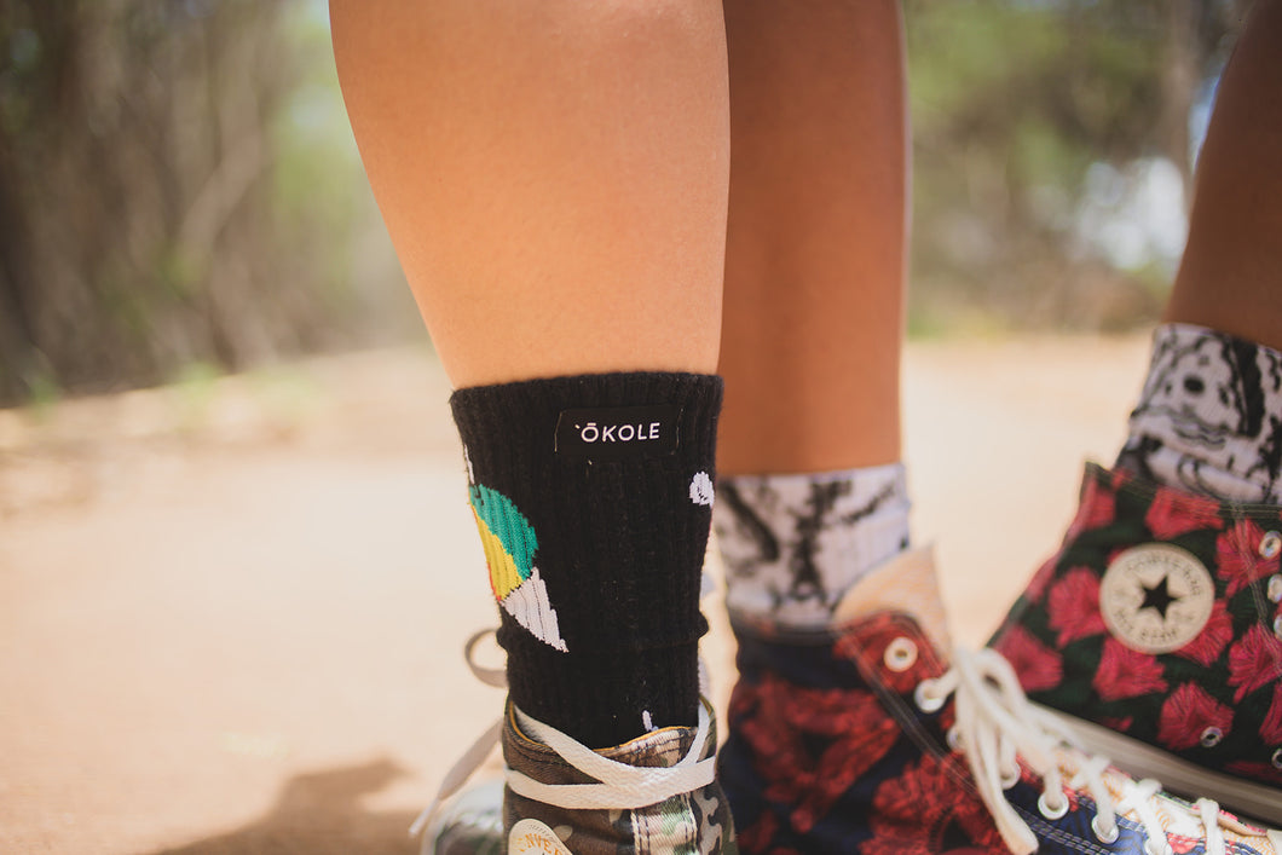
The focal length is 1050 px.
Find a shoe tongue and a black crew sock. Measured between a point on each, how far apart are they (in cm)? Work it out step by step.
Shoe tongue: pixel (900, 595), depth ≈ 48.4 cm
Black crew sock: pixel (596, 542), depth ≈ 35.8 cm
Gap across the image ≈ 14.0 cm
Depth gap = 48.4 - 35.8 = 12.6 cm
Straight-line distance = √(gap across the image² + depth gap²) = √(14.0² + 12.6²) = 18.8 cm
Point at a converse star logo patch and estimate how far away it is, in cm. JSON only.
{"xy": [1156, 598], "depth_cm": 52.2}
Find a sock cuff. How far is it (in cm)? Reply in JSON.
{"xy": [589, 419], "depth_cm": 34.7}
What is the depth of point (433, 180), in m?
0.34
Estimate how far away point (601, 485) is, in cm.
35.4
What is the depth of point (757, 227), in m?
0.51
